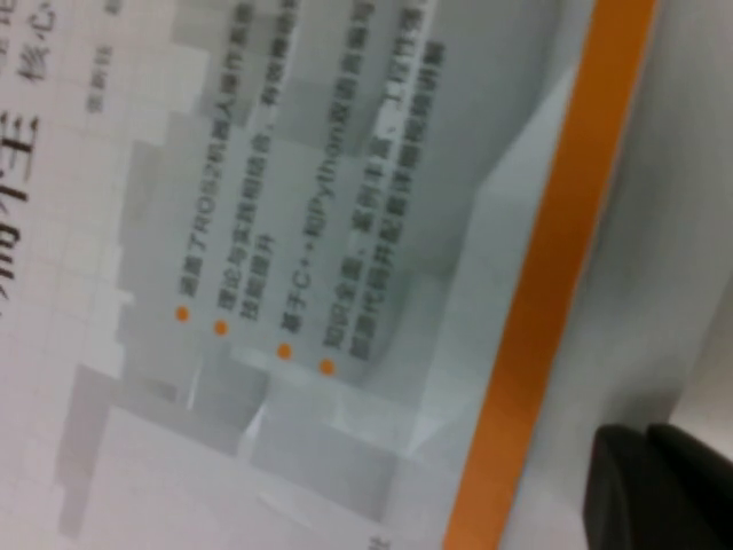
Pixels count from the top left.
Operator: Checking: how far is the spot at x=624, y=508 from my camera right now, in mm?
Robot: About 92mm.
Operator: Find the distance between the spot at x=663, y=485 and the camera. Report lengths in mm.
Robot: I'd estimate 93mm.
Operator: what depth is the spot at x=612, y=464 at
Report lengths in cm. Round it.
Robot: The camera is 10cm from the spot at x=612, y=464.
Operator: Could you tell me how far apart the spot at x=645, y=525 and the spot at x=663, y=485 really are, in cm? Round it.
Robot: approx 1cm
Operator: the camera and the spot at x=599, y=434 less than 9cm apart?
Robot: No.
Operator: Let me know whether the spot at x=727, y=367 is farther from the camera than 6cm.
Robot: Yes.
